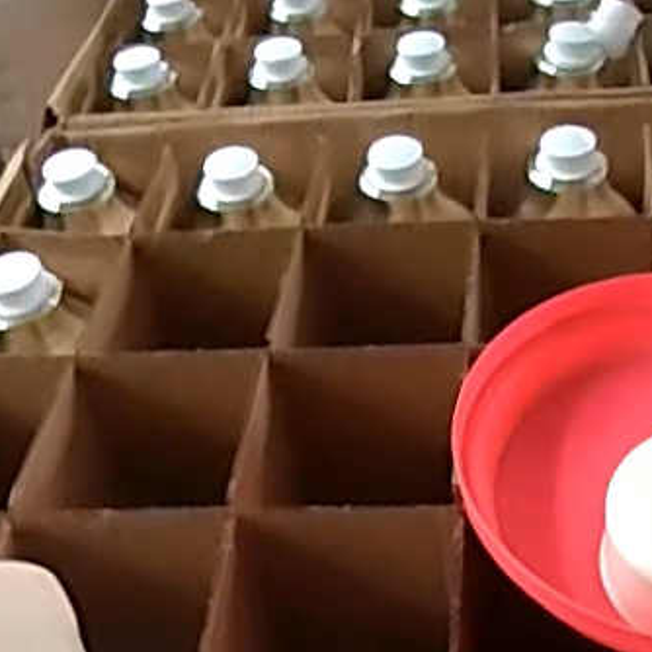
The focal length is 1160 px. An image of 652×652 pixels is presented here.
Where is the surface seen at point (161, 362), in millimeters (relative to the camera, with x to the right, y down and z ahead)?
(-100, 22, 724)

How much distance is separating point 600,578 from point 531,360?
135 millimetres

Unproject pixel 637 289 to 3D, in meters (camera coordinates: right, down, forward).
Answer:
(0.174, -0.020, 0.637)

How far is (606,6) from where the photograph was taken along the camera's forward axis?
951mm

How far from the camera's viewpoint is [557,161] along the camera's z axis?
0.800 meters

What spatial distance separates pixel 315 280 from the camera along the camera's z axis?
2.653ft

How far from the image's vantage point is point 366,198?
2.793ft

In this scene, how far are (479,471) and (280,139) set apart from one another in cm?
38.9

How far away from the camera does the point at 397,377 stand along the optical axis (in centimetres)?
68.8

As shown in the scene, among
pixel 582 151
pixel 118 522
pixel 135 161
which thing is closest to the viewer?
pixel 118 522

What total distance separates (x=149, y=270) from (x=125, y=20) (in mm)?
408

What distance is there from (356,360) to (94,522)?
17.4 cm

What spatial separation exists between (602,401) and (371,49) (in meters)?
0.490

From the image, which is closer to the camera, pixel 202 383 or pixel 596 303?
pixel 596 303

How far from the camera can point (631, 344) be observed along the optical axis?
2.087 feet

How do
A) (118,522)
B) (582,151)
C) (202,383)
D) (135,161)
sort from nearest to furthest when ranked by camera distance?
(118,522), (202,383), (582,151), (135,161)

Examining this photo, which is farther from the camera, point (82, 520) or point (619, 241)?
point (619, 241)

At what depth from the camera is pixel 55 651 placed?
14.88 inches

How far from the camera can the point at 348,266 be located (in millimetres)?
802

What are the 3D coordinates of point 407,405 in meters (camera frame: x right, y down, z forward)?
(0.048, 0.047, 0.687)

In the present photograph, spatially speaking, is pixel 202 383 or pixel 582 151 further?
pixel 582 151

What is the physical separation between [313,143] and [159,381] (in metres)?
0.252

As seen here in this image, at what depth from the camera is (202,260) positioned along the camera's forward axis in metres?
0.818
